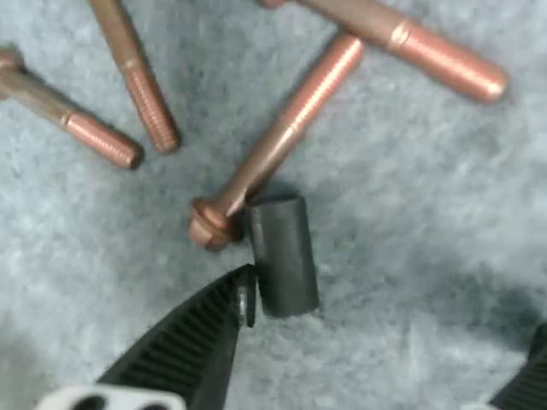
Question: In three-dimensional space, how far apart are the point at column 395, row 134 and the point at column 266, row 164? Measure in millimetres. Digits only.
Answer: 39

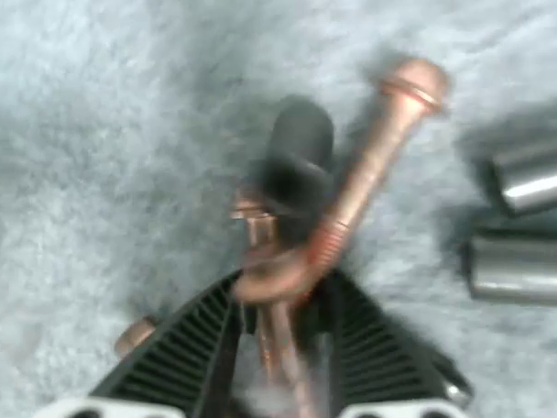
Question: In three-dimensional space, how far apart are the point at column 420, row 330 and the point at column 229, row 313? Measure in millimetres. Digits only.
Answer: 51

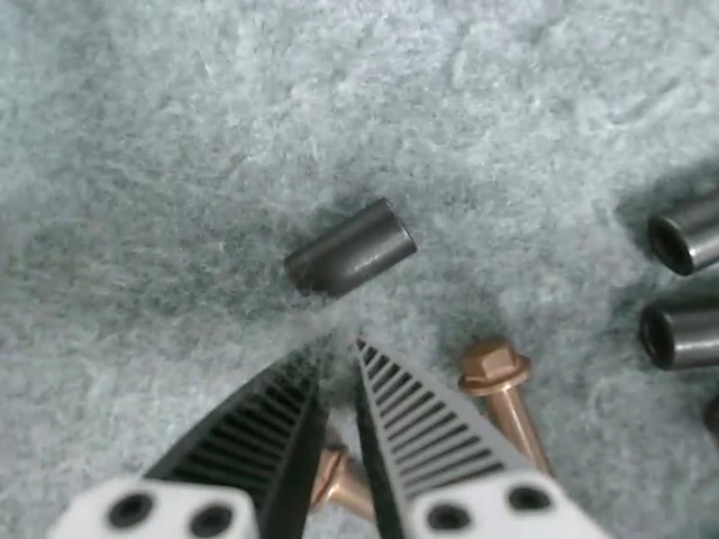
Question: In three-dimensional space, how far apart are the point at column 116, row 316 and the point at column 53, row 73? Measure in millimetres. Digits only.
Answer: 77

